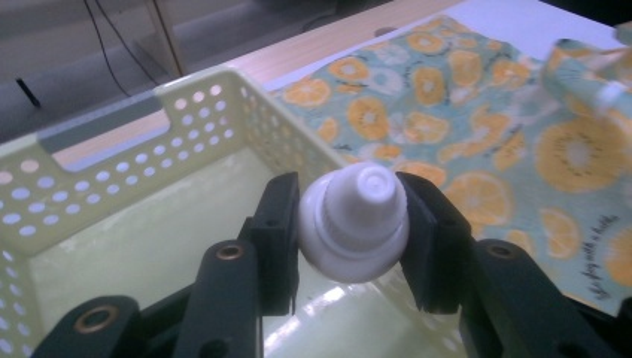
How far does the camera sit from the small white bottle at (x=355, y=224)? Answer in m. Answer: 0.078
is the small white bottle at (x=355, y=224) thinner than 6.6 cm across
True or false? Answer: True.
